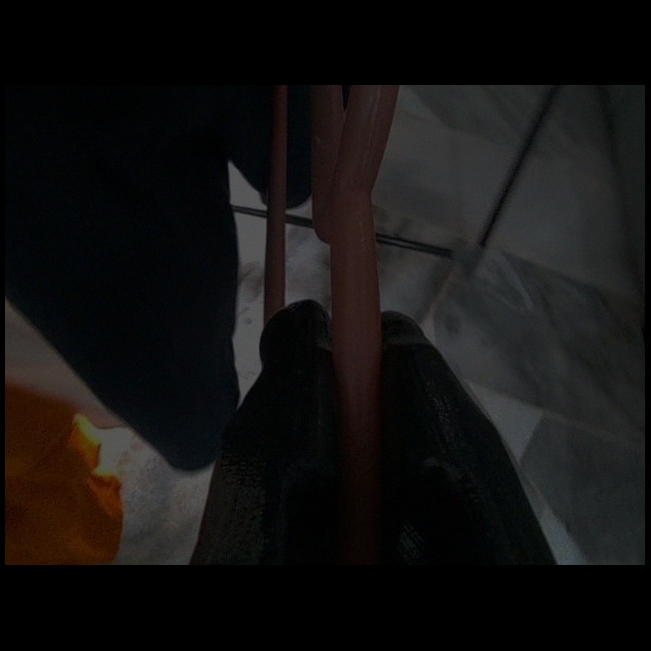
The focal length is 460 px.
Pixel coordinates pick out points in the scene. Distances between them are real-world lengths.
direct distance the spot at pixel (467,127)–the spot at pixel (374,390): 117 cm
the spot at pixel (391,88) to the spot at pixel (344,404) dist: 6 cm
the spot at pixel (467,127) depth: 109 cm
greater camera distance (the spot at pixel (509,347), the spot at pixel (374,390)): The spot at pixel (509,347)
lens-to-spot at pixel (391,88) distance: 8 cm
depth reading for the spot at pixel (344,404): 7 cm
